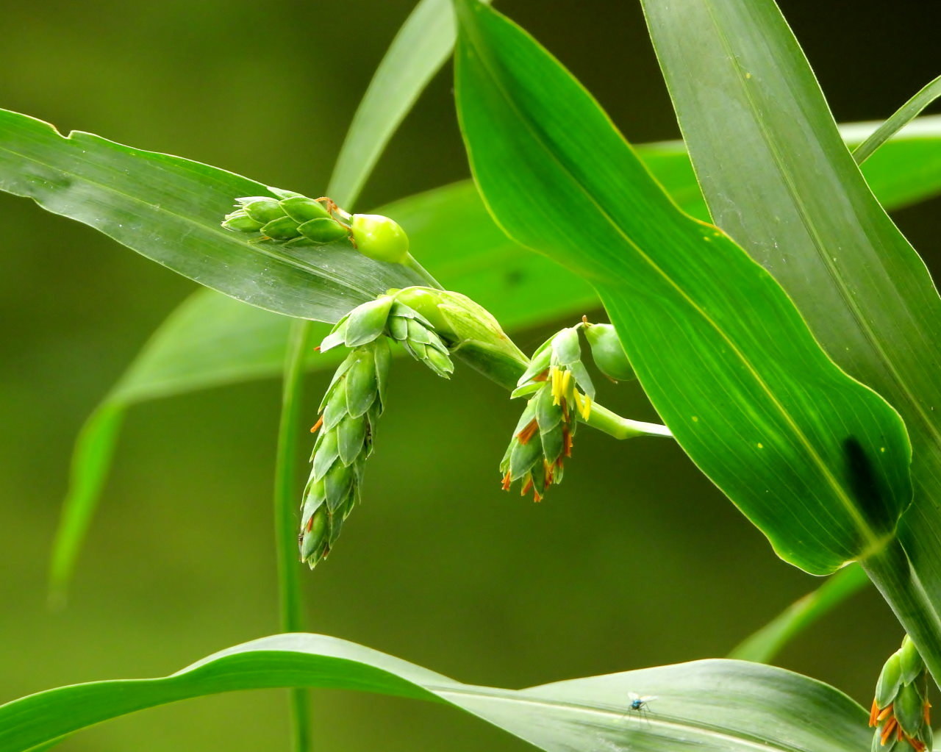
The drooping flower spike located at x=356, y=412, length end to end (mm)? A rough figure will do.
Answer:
Roughly 39 mm
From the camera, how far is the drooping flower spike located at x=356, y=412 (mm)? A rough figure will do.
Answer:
Roughly 172 mm
